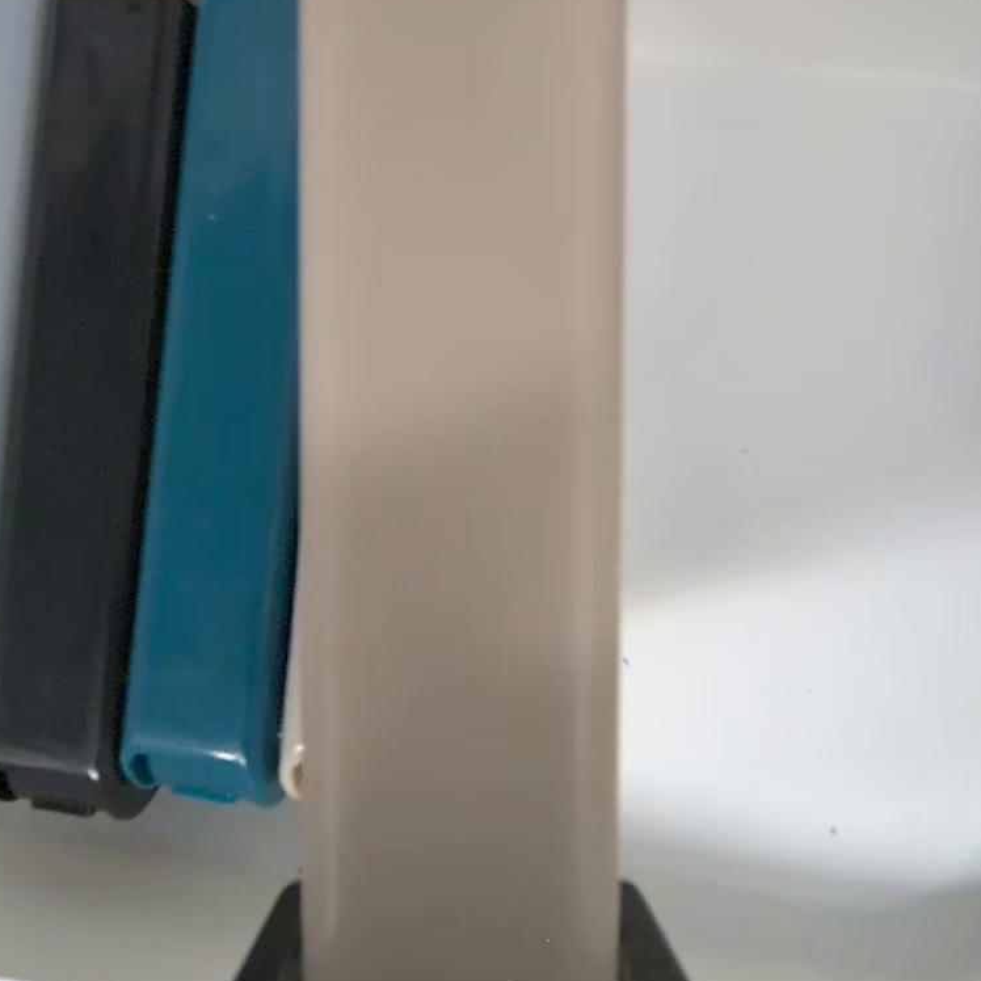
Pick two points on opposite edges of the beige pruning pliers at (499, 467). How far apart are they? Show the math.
True span ≈ 2.4 cm
Opposite edges: (300, 466), (621, 469)
Span in the image = √((621 − 300)² + (469 − 466)²) = 321 px
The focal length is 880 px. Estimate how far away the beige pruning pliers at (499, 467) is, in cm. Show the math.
Depth = focal length × true span ÷ span in the image = 880 × 2.4 ÷ 321 = 6.6 cm
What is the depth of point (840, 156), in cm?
17.9
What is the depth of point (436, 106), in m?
0.065
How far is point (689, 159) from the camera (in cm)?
18.2
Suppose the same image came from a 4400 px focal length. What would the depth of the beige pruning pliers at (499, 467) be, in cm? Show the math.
Depth = focal length × true span ÷ span in the image = 4400 × 2.4 ÷ 321 = 32.9 cm
